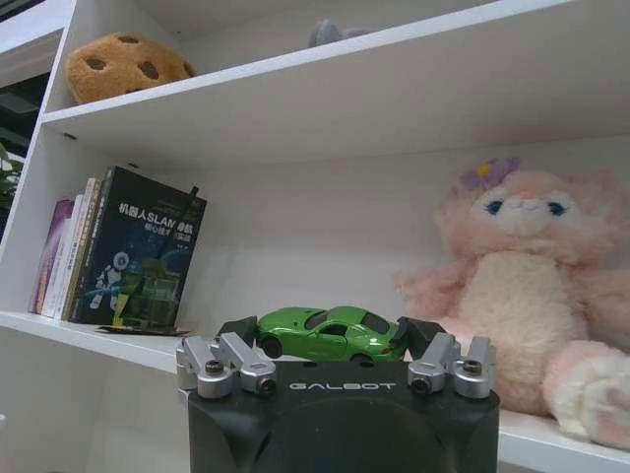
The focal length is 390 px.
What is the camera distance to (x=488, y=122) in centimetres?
47.9

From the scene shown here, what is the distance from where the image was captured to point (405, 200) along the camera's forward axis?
57.8cm

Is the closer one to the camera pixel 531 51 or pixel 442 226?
pixel 531 51

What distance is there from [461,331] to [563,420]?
94mm

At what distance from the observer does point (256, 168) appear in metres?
0.73

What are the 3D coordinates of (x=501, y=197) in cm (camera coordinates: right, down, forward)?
(20.1, -4.3, 40.7)

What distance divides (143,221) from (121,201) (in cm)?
5.1

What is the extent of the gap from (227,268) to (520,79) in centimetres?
53.2

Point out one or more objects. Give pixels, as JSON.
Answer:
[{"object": "green toy car", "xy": [330, 332]}]

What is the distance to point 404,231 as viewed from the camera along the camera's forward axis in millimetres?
567

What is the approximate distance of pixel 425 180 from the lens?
1.869ft

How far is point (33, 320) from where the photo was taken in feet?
1.79

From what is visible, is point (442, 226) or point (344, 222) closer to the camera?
point (442, 226)

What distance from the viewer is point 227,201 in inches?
29.47

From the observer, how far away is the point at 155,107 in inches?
22.00

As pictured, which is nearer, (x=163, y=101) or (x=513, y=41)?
(x=513, y=41)

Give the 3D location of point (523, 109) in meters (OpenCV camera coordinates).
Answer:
(0.245, -0.149, 0.445)

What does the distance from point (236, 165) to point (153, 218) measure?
182mm
